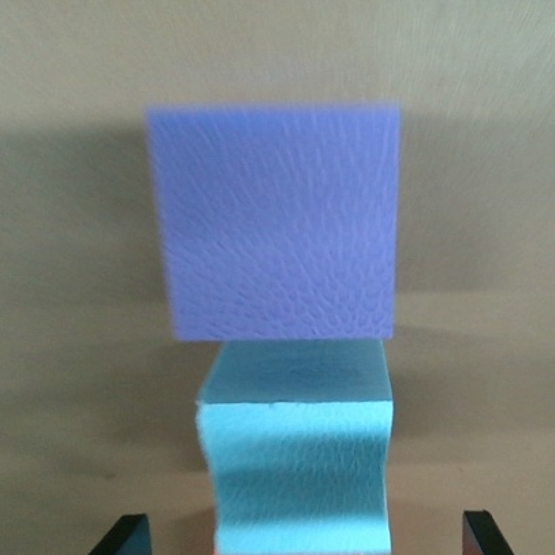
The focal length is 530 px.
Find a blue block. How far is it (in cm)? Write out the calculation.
Position in the image: (294, 416)
Opposite edges: (202, 449), (387, 449)
Size in pixels = 387 - 202 = 185 px
True size ≈ 5.2 cm
Depth = focal length × true size / size in pixels = 530 × 5.2 / 185 = 14.9 cm
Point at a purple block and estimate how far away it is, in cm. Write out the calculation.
Position in the image: (276, 197)
Opposite edges: (160, 223), (395, 221)
Size in pixels = √((395 - 160)² + (223 - 221)²) = 235 px
True size ≈ 5.8 cm
Depth = focal length × true size / size in pixels = 530 × 5.8 / 235 = 13.1 cm
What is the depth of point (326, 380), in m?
0.150
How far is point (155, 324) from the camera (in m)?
0.208
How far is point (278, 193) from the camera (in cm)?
12.8
